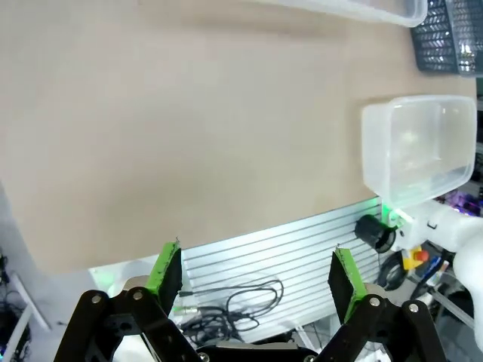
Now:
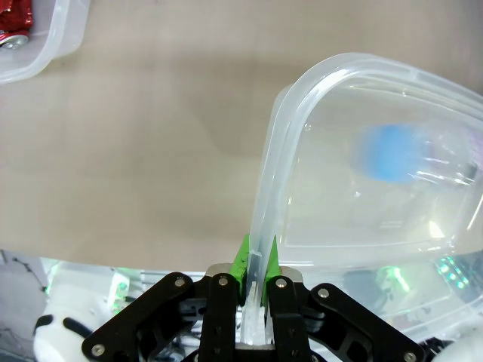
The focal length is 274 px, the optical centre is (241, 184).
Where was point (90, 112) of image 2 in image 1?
[127, 137]
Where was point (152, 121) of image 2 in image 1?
[172, 131]
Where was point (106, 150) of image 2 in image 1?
[145, 160]
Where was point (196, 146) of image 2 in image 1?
[205, 140]
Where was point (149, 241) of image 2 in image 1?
[190, 220]
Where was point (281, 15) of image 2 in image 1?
[233, 40]
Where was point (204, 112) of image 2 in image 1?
[204, 116]
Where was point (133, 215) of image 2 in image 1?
[174, 202]
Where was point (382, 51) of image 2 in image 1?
[307, 40]
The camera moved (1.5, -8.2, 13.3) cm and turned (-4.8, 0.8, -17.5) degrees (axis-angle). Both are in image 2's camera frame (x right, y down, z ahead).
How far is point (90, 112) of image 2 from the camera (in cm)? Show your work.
Same point in image 1: (127, 137)
Lens distortion: too large to triangulate
Depth by eye ≈ 26.1 cm
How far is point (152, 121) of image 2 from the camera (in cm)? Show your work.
Same point in image 1: (172, 131)
Lens distortion: too large to triangulate
Depth by eye ≈ 27.8 cm
